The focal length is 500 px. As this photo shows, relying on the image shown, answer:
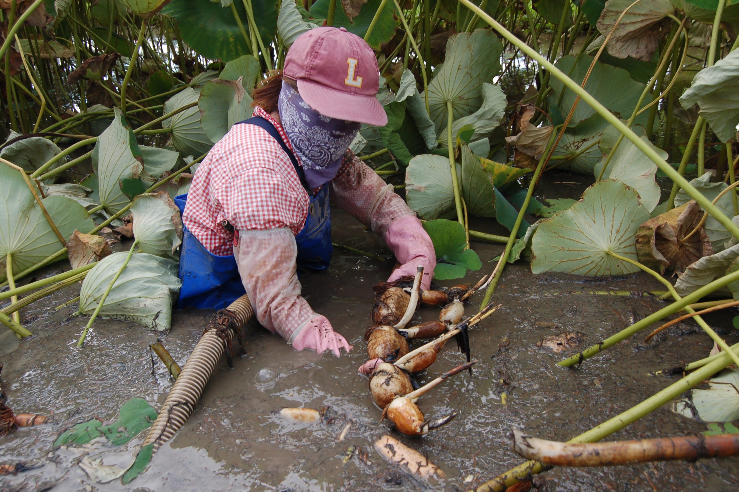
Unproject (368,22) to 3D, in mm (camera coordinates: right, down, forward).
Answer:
(-4, -1193, 2664)

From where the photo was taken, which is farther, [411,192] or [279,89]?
[411,192]

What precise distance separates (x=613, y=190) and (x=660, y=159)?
70 cm

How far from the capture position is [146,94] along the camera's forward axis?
376cm

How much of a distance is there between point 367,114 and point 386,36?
131 cm

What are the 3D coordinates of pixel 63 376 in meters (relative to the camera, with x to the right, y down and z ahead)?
(-0.91, 0.39, 1.48)

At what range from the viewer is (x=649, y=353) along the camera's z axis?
141 cm

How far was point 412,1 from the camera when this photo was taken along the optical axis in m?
3.64

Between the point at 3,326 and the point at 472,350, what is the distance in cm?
160

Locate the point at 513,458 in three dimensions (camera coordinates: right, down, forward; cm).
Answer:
(32, 47, 110)

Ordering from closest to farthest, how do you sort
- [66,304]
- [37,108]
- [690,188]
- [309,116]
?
[690,188] < [309,116] < [66,304] < [37,108]

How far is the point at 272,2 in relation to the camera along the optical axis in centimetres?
250

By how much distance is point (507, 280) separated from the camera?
189 cm

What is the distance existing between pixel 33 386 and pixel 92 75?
2317 millimetres

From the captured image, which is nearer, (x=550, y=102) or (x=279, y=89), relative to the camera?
(x=279, y=89)

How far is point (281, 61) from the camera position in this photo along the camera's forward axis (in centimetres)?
272

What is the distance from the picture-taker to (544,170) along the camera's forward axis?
2441 mm

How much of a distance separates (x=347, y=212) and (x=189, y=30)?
3.97 feet

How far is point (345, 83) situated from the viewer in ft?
4.97

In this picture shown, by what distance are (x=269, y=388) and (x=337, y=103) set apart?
0.85m

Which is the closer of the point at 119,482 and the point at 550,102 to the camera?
the point at 119,482

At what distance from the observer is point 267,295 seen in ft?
5.13

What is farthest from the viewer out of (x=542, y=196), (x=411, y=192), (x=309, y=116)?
(x=542, y=196)
